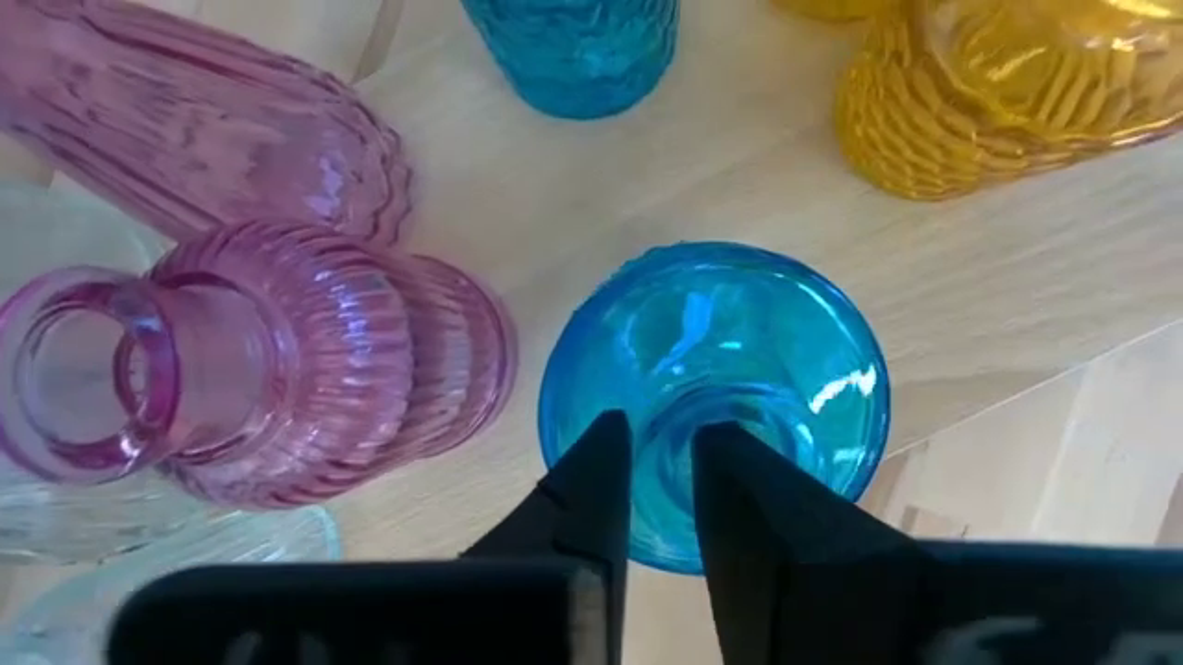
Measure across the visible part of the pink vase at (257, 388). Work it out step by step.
True size ~ 5.6 cm
Edges: (257, 222), (257, 507)
Size in the image = 507 - 222 = 285 px
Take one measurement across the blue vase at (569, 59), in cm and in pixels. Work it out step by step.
True size ~ 5.5 cm
Edges: (496, 59), (670, 59)
Size in the image = 670 - 496 = 174 px
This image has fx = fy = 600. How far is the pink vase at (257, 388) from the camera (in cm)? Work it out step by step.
Distance = focal length * true size / size in the image = 600 * 5.6 / 285 = 11.8 cm
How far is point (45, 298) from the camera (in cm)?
8.9
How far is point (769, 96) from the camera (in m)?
0.199
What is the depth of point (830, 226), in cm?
19.7
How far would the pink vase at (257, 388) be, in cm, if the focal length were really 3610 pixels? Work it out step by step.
Distance = focal length * true size / size in the image = 3610 * 5.6 / 285 = 70.9 cm
